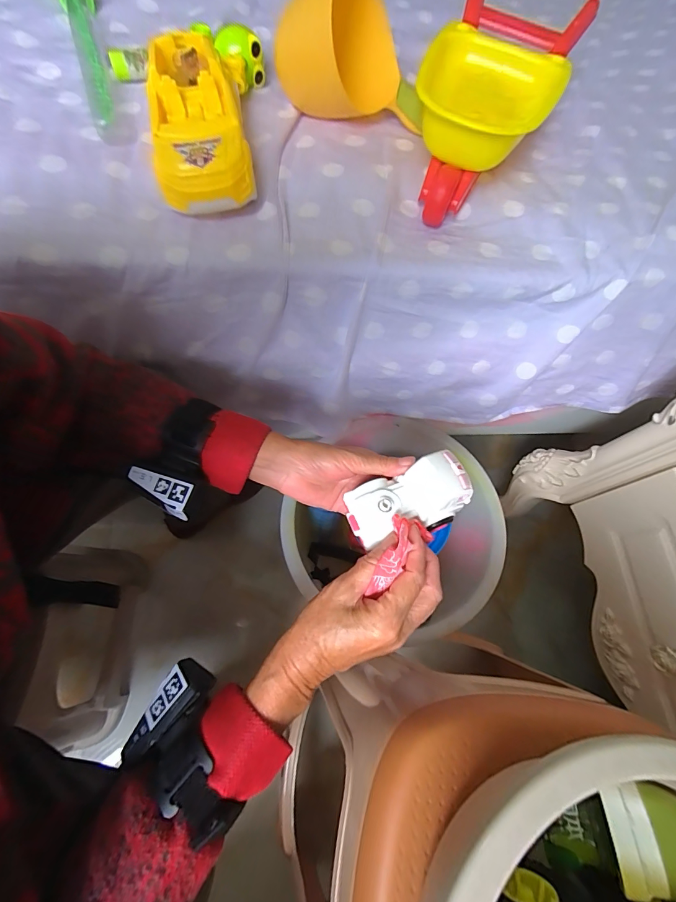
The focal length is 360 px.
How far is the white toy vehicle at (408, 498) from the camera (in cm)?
30.5
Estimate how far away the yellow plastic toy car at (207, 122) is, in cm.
35.3
